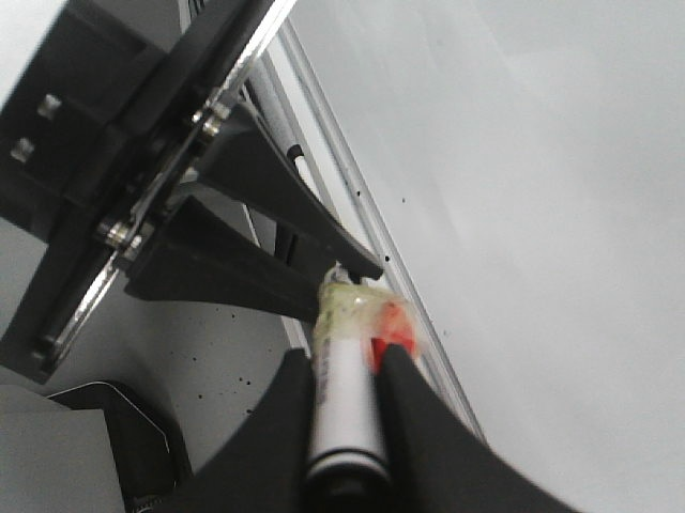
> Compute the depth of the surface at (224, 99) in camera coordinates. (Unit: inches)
Around 5.8 inches
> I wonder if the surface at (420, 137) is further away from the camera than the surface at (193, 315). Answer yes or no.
No
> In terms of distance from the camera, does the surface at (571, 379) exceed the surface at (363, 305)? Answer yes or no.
Yes
